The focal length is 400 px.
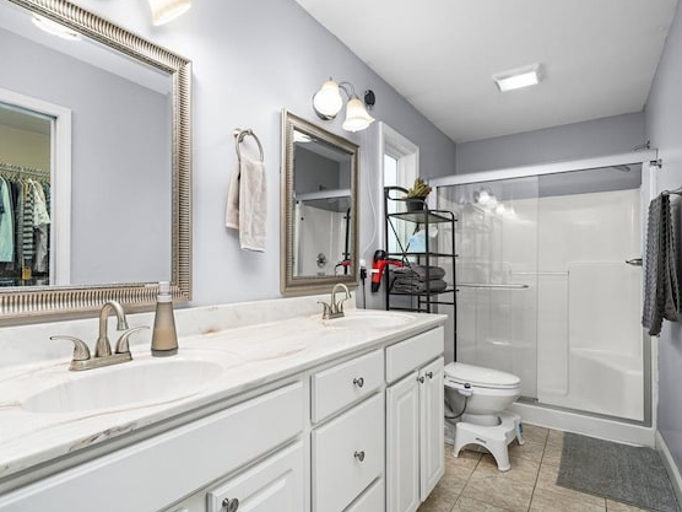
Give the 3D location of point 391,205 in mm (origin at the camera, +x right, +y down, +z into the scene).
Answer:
(342, -341, 2745)

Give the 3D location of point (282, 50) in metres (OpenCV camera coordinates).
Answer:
(-0.27, -0.93, 1.81)

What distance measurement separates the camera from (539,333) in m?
3.25

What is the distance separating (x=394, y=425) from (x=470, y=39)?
6.63 feet

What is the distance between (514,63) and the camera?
2.50 meters

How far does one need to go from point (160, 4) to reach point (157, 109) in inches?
12.2

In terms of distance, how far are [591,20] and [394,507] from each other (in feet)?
8.07

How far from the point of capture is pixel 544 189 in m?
3.48

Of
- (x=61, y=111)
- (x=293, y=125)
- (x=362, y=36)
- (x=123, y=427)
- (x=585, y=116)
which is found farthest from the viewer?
(x=585, y=116)

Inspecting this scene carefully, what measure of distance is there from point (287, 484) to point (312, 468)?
0.38ft

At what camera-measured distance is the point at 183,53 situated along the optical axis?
1.36 meters

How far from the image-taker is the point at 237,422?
0.84 metres

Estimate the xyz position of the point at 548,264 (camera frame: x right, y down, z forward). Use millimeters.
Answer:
(1716, 72, 3393)

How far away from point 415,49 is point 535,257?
1824 mm

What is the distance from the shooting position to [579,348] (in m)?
3.23

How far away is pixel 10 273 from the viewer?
0.95 meters

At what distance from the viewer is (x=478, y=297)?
3.21 m

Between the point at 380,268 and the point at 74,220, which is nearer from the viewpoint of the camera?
the point at 74,220

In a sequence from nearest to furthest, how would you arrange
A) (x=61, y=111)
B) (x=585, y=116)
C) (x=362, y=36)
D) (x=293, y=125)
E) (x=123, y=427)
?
1. (x=123, y=427)
2. (x=61, y=111)
3. (x=293, y=125)
4. (x=362, y=36)
5. (x=585, y=116)

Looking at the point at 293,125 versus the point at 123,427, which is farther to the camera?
the point at 293,125

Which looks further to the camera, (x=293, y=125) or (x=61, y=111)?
(x=293, y=125)

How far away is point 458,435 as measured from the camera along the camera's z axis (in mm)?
2394

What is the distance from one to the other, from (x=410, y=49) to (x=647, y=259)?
1747 mm
